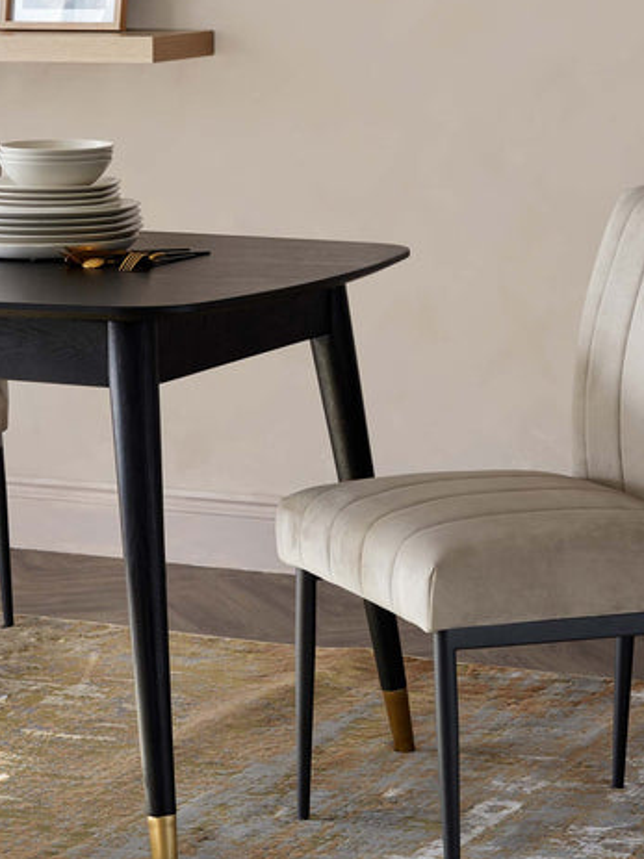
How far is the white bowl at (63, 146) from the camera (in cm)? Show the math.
Edges: (1, 146), (113, 146)
Actual size ≈ 16.1 cm
Size in pixels = 113 - 1 = 112 px
Focal length ≈ 3000 px
Depth = focal length * actual size / size in pixels = 3000 * 16.1 / 112 = 431.3 cm
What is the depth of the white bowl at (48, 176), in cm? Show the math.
Edges: (1, 172), (108, 168)
Actual size ≈ 15.4 cm
Size in pixels = sqrt((108 - 1)^2 + (172 - 168)^2) = 107 px
Depth = focal length * actual size / size in pixels = 3000 * 15.4 / 107 = 431.8 cm
